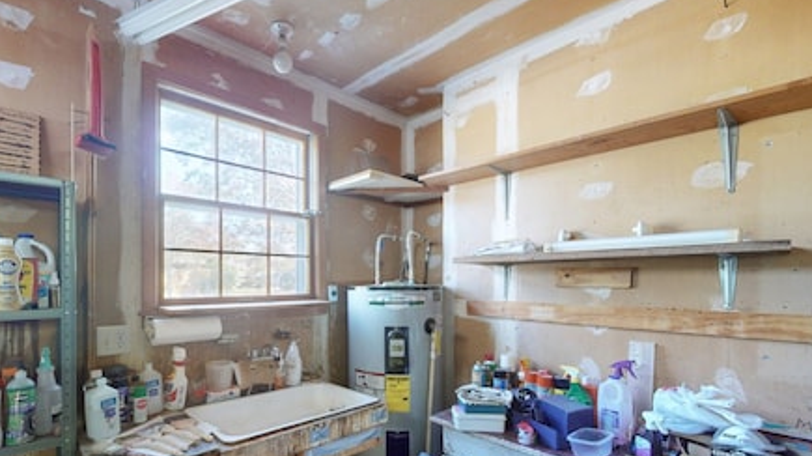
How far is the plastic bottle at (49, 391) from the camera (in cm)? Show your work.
Endpoints: (49, 347), (45, 435)
True size ≈ 28.9 cm
Size in the image = √((49 - 45)² + (435 - 347)²) = 88 px
Focal length ≈ 390 px
Distance = focal length · true size / size in the image = 390 · 28.9 / 88 = 128.1 cm
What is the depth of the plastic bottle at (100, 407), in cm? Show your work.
Endpoints: (100, 369), (102, 443)
True size ≈ 25.7 cm
Size in the image = √((102 - 100)² + (443 - 369)²) = 74 px
Distance = focal length · true size / size in the image = 390 · 25.7 / 74 = 135.4 cm
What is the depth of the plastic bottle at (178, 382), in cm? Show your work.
Endpoints: (182, 346), (174, 411)
True size ≈ 27.8 cm
Size in the image = √((182 - 174)² + (411 - 346)²) = 65 px
Distance = focal length · true size / size in the image = 390 · 27.8 / 65 = 166.8 cm
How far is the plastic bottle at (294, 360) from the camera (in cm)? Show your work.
Endpoints: (292, 340), (294, 386)
True size ≈ 24.5 cm
Size in the image = √((294 - 292)² + (386 - 340)²) = 46 px
Distance = focal length · true size / size in the image = 390 · 24.5 / 46 = 207.7 cm
